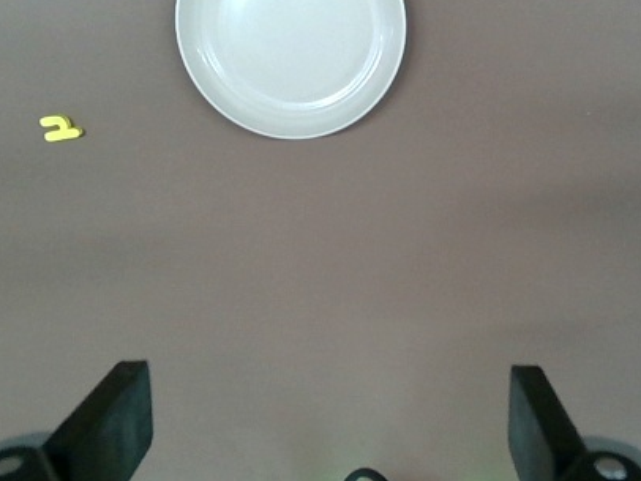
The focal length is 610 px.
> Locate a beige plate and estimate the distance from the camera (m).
(291, 22), 0.55 meters
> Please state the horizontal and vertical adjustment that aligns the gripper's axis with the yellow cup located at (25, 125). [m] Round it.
no yellow cup in view
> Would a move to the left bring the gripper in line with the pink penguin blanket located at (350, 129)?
pink penguin blanket not found
